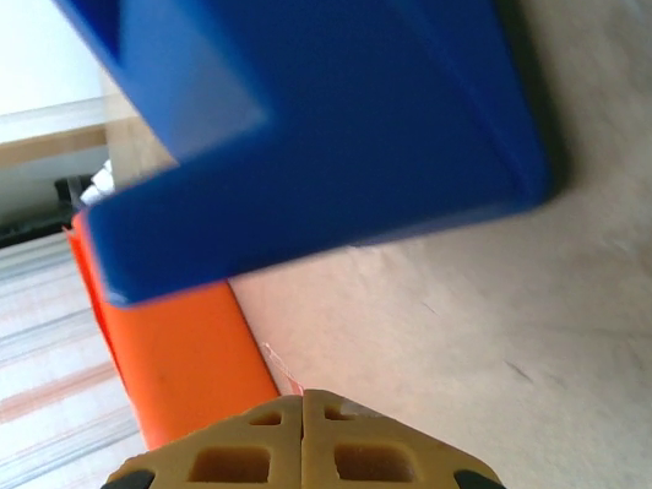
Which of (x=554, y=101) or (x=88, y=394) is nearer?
(x=554, y=101)

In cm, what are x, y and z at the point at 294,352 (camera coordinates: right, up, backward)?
(-1.5, -5.0, -22.3)

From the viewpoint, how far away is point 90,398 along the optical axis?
827 mm

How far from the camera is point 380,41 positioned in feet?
0.21

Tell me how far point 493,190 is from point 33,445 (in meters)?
0.93

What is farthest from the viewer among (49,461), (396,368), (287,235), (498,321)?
(49,461)

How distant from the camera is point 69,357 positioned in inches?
32.91

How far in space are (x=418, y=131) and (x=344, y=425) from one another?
47mm

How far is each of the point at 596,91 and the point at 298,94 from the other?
0.04 m

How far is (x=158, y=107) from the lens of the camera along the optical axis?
3.41 inches

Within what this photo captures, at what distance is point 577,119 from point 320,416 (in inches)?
2.40

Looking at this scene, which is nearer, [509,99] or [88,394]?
[509,99]

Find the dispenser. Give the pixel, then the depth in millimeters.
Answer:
(319, 110), 61 millimeters

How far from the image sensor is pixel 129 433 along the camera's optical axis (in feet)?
2.72

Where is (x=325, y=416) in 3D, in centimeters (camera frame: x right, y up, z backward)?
(0.0, -2.9, -8.1)

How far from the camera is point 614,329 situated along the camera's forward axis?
78 millimetres

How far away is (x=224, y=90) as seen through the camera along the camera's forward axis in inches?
2.51

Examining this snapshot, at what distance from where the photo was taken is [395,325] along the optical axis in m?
0.14
